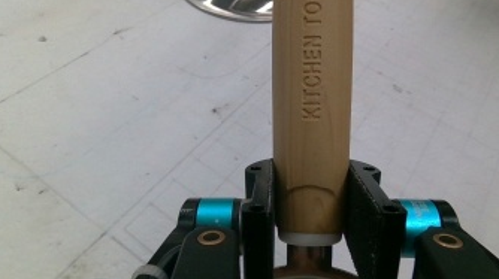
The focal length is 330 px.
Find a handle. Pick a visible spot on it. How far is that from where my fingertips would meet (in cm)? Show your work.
Where the fingertips would meet: at (305, 193), depth ≈ 11.4 cm
Handle: at (311, 14), depth ≈ 8.4 cm
Forward = object depth − fingertip depth = 8.4 − 11.4 = -3.0 cm
Right of the fingertips ≈ -0.1 cm
Down from the fingertips ≈ -4.9 cm
Distance = √(forward² + right² + down²) = √((-3.0)² + (-0.1)² + (-4.9)²) = 5.7 cm
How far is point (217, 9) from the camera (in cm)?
28.9
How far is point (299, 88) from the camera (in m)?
0.08
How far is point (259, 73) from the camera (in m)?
0.25
